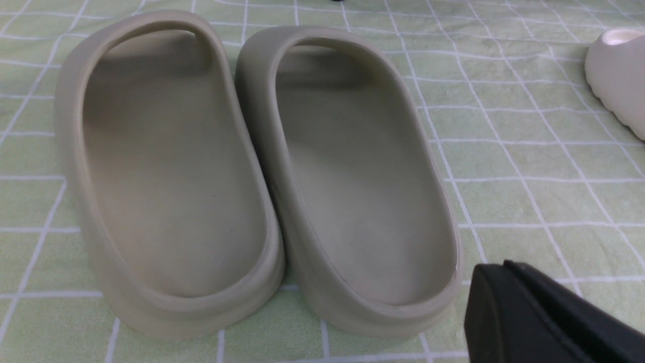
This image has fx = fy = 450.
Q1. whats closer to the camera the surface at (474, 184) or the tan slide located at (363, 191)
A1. tan slide located at (363, 191)

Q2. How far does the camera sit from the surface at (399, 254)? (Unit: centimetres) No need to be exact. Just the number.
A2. 23

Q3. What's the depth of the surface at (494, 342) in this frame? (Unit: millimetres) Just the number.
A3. 91

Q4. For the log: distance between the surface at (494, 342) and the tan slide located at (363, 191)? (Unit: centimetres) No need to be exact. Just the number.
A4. 17

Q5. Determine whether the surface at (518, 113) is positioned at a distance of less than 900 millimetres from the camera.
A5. Yes

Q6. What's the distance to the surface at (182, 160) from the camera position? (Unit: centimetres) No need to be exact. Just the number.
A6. 26

